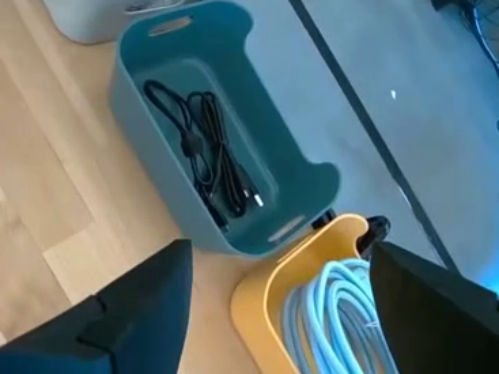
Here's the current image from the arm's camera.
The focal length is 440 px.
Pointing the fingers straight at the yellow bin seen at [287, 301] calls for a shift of 2.3 centimetres to the right and 15.4 centimetres down.
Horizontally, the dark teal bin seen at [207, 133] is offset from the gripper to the left.
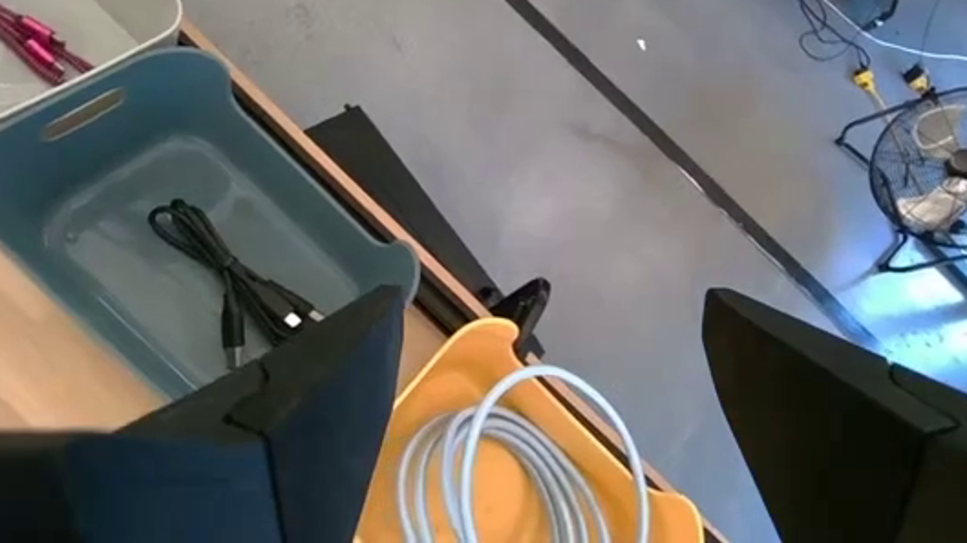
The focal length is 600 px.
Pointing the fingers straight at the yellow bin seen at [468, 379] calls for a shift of 3.5 centimetres to the left and 19.4 centimetres down.
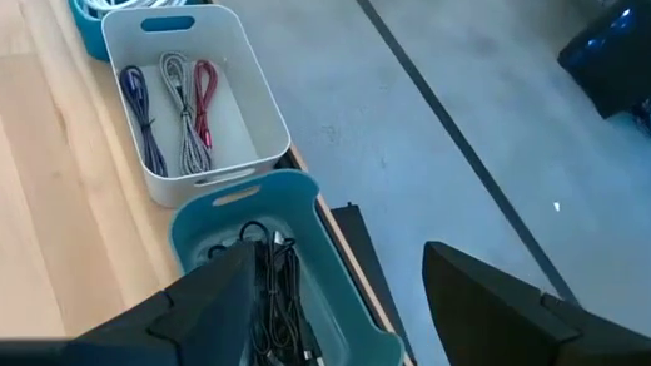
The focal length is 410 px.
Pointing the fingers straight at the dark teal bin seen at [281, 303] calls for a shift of 3.4 centimetres to the left and 18.2 centimetres down.
